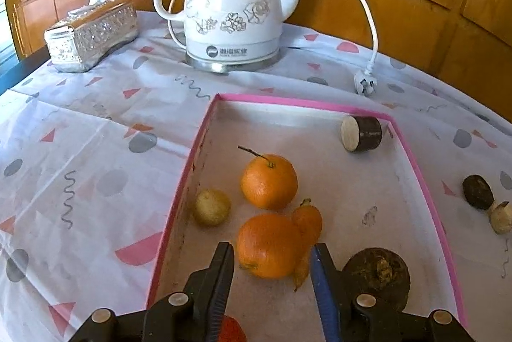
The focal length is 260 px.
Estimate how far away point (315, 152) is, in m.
0.237
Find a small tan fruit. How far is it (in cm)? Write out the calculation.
Position in the image: (212, 203)
Edge pixels: (208, 226), (215, 189)
Span in the image = √((215 − 208)² + (226 − 189)²) = 38 px
True span ≈ 2.5 cm
Distance from the camera = focal length × true span ÷ span in the image = 260 × 2.5 ÷ 38 = 17.1 cm
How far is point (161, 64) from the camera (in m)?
0.337
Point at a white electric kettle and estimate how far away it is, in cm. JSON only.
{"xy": [238, 7], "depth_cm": 27.4}
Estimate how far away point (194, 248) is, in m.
0.165
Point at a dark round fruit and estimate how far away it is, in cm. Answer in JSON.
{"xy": [378, 270], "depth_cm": 13.7}
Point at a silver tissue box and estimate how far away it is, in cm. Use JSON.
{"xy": [77, 41], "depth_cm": 30.0}
